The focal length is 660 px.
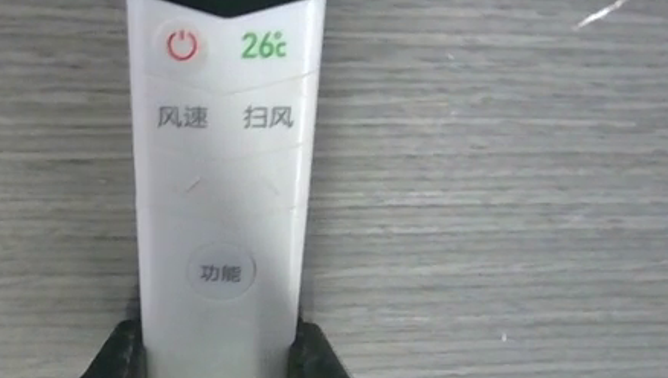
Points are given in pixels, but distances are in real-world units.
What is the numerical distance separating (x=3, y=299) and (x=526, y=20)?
0.120 meters

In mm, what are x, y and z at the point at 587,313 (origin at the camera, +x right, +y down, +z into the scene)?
(60, 30, 166)

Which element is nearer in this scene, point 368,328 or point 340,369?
point 340,369

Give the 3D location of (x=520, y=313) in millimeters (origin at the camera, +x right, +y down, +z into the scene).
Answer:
(43, 30, 162)

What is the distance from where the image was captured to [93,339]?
0.142 metres

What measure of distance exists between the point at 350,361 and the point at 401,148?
0.180 ft

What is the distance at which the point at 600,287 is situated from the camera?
0.164m

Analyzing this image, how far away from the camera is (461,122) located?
0.454 ft

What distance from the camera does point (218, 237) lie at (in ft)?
0.358

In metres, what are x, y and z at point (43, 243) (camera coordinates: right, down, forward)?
(-0.061, 0.011, 0.130)

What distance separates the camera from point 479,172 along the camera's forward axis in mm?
144

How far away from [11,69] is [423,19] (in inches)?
2.99

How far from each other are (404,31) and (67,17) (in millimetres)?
61

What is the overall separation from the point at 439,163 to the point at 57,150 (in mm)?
77

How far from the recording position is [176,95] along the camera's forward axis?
0.325 ft

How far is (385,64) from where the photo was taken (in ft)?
0.427

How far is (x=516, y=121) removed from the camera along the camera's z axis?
0.141 meters

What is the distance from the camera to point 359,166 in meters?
0.138

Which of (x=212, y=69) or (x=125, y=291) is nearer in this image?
(x=212, y=69)

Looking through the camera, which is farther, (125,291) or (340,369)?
(125,291)

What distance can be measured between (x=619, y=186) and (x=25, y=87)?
0.124 meters
